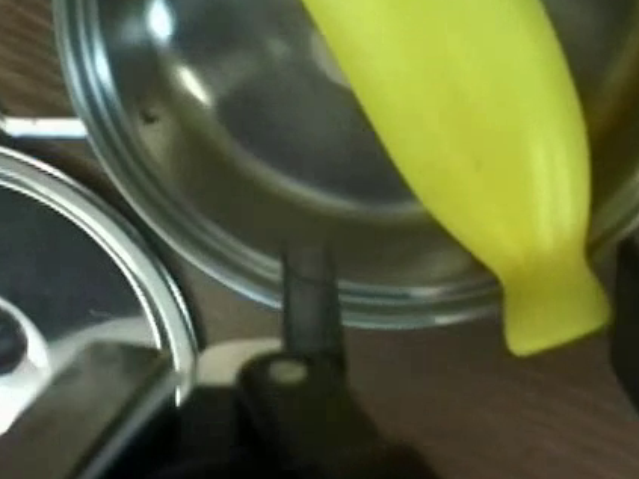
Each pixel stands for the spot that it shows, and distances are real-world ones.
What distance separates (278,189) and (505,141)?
53mm

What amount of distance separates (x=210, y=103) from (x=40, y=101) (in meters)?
0.041

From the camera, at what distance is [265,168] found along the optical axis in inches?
8.06

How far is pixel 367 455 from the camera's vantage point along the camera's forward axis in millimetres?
102

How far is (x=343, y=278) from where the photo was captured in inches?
7.76

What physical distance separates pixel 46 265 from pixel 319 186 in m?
0.062

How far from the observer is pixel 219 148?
0.201 m

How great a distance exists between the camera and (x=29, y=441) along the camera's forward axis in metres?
0.111

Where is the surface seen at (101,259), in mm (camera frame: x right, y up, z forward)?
(-44, -4, 225)

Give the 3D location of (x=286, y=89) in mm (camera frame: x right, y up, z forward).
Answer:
(-6, 27, 200)

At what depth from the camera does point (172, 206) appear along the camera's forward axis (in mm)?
193

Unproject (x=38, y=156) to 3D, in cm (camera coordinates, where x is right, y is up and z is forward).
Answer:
(-5.7, 1.7, 22.3)

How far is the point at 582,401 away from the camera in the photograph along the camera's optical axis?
229 millimetres

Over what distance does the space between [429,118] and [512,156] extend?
14 mm

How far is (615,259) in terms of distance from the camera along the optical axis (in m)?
0.190

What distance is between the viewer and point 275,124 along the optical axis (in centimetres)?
20.3

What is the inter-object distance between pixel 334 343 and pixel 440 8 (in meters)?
0.056
